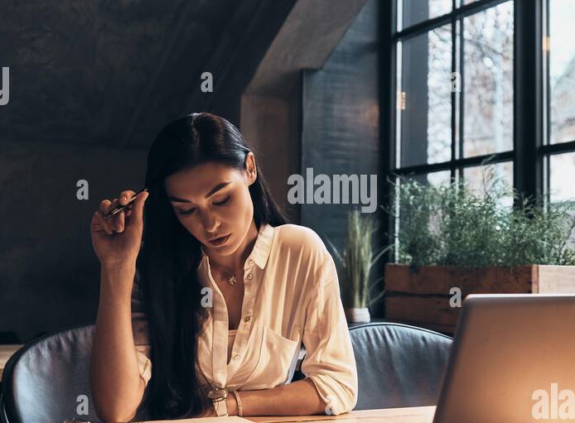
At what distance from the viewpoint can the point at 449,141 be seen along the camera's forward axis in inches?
178

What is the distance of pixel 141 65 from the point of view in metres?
5.70

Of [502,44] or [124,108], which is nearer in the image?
[502,44]

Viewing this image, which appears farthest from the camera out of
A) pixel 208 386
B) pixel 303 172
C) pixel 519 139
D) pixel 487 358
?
pixel 303 172

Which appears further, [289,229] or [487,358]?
[289,229]

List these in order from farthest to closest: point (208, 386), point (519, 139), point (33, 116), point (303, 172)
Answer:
point (33, 116), point (303, 172), point (519, 139), point (208, 386)

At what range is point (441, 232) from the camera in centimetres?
365

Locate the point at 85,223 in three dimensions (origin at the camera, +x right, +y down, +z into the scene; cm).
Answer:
(-146, 9, 659)

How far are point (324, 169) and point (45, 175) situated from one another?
7.79ft

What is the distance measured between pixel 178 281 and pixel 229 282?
162mm

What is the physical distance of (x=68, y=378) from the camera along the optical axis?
88.5 inches

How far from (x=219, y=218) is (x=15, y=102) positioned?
418cm

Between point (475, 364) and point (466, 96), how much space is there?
11.0ft

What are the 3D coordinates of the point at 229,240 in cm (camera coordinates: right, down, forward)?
(-14, 7, 214)

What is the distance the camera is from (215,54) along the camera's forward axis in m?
5.58

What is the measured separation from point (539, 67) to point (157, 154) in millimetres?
2326

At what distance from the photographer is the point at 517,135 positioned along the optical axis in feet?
12.9

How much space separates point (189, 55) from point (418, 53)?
4.99 ft

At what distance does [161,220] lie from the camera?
87.3 inches

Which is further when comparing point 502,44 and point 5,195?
point 5,195

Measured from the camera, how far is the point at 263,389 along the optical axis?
6.64 feet

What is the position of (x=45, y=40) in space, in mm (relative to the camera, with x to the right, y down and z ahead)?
(-1427, -1006, 5401)

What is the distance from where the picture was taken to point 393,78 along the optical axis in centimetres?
513
